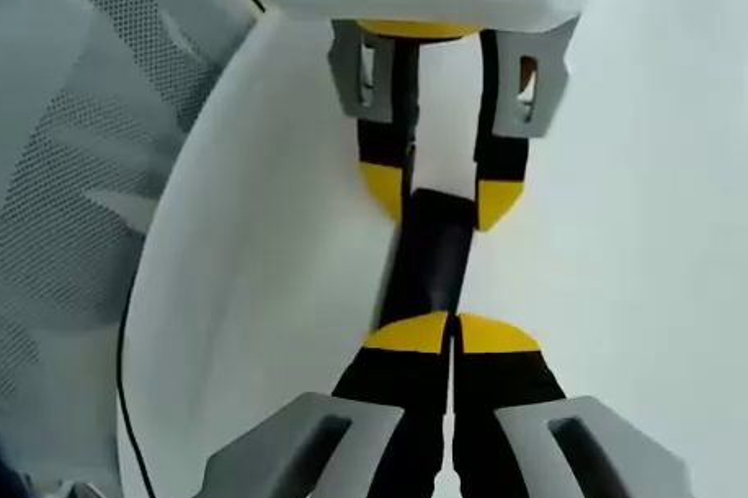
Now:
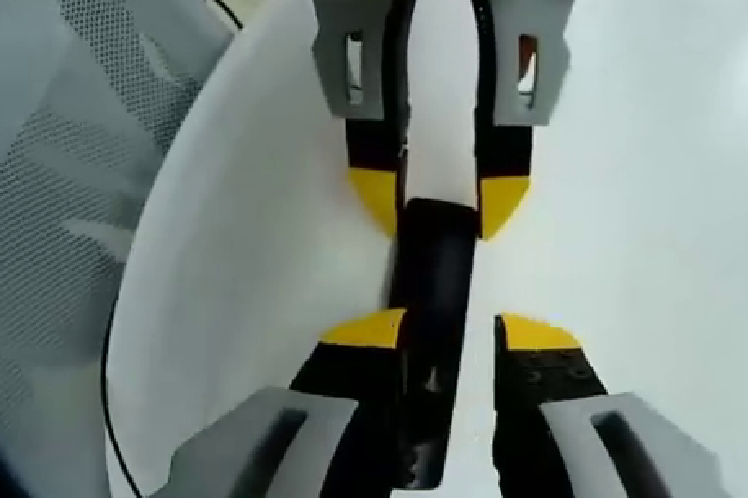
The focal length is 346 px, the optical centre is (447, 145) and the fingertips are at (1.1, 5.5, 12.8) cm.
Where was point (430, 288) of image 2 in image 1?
[429, 272]
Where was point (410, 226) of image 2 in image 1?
[414, 214]
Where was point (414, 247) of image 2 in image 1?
[414, 235]
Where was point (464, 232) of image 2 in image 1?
[463, 223]
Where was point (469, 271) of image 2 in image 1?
[465, 260]
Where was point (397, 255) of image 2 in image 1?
[400, 240]
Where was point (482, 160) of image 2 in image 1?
[481, 165]
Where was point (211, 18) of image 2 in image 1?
[235, 5]
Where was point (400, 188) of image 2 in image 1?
[407, 179]
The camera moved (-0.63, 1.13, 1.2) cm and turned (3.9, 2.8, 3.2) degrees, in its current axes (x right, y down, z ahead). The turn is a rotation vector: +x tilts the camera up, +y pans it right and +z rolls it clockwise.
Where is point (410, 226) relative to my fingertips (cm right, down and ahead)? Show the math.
In image 1: (414, 214)
Lens distortion: small
Corrected for the turn = (414, 214) rotated by (-3.9, -2.8, -3.2) degrees = (401, 242)
Disparity in y = 242 - 226 = 16 px
Pixels from centre = 242 - 145 = 97 px
Depth = (focal length * move down - pixels from centre * move ahead) / disparity = (346 * 1.13 - 97 * 1.2) / 16 = (390.98 - 116.4) / 16 = 274.58 / 16 = 17.2 cm
Right of the camera = (x - centre x) * depth / focal length = (410 - 447) * 17.2 / 346 = -1.8 cm
Down from the camera = (y - centre y) * depth / focal length = (226 - 145) * 17.2 / 346 = 4.0 cm
Offset = (right, down, depth) - fingertips = (-1.8, 4.0, 17.2) - (1.1, 5.5, 12.8) = (-2.9, -1.5, 4.4) cm
Between the fingers? no
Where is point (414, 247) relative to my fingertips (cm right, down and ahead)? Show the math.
In image 1: (414, 235)
Lens distortion: small
Corrected for the turn = (414, 235) rotated by (-3.9, -2.8, -3.2) degrees = (402, 263)
Disparity in y = 263 - 247 = 16 px
Pixels from centre = 263 - 145 = 118 px
Depth = (focal length * move down - pixels from centre * move ahead) / disparity = (346 * 1.13 - 118 * 1.2) / 16 = (390.98 - 141.6) / 16 = 249.38 / 16 = 15.6 cm
Right of the camera: about -1.6 cm
Down from the camera: about 4.7 cm
Offset = (right, down, depth) - fingertips = (-1.6, 4.7, 15.6) - (1.1, 5.5, 12.8) = (-2.7, -0.8, 2.8) cm
Between the fingers? no
